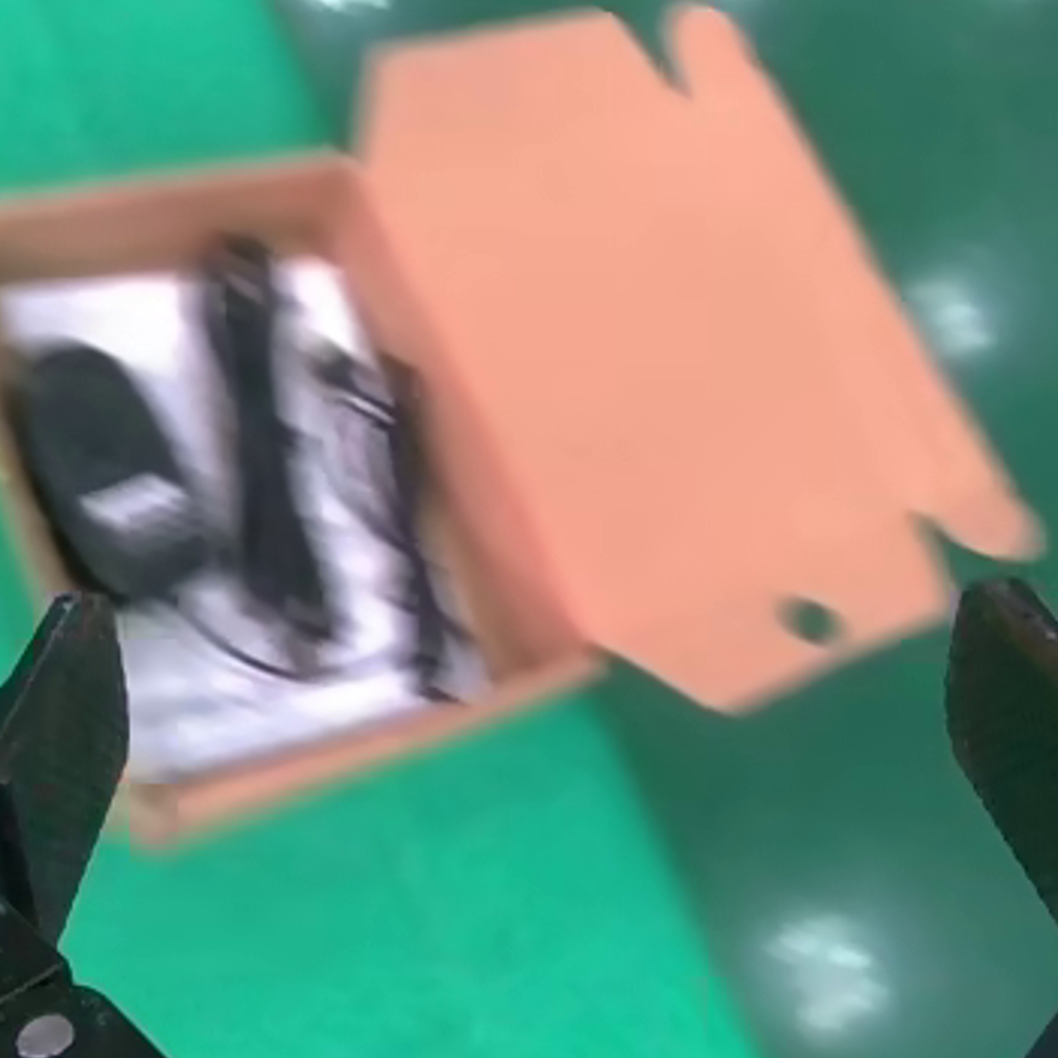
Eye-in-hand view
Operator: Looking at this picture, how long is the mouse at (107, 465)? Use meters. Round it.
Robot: 0.11 m
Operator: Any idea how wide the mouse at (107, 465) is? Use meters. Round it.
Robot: 0.05 m
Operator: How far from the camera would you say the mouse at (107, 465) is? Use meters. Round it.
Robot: 0.49 m
